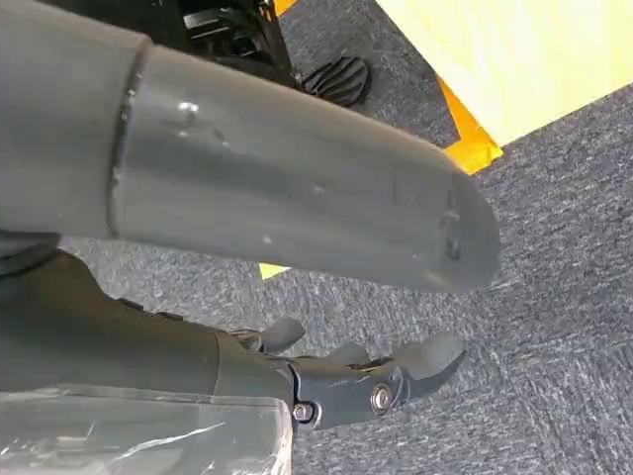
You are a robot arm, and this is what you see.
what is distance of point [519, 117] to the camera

0.555m

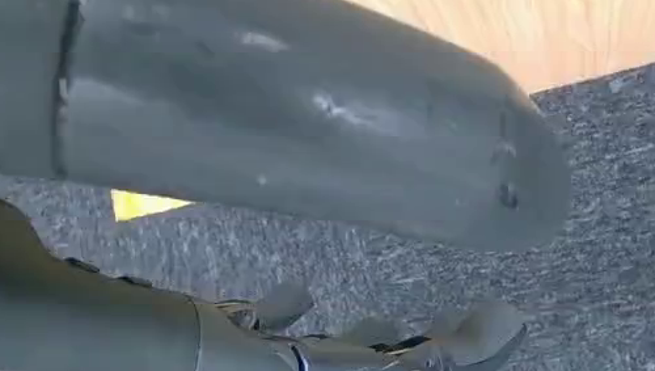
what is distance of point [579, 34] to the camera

0.509m

